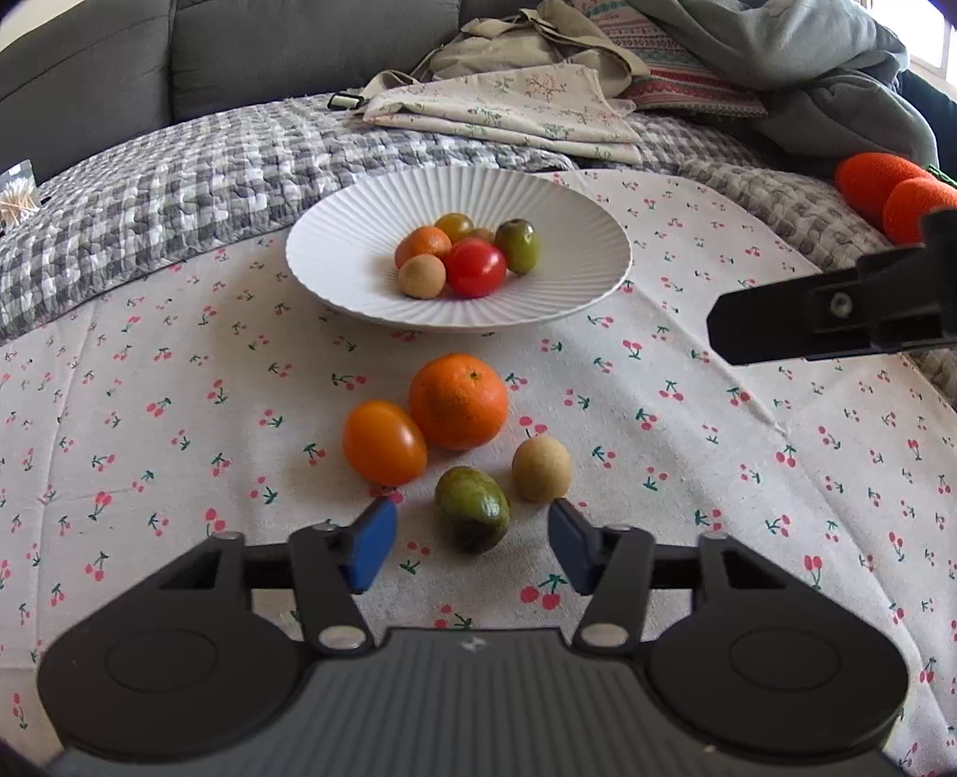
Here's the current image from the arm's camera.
1. If someone at the camera is told to take the leftmost of the two, which do they pick, the tan fruit at column 542, row 468 or the orange tomato at column 384, row 443?
The orange tomato.
2. If you kept only the pixel columns with index above width / 2, would the part of the cherry-print cloth at column 718, row 479 still be visible?
Yes.
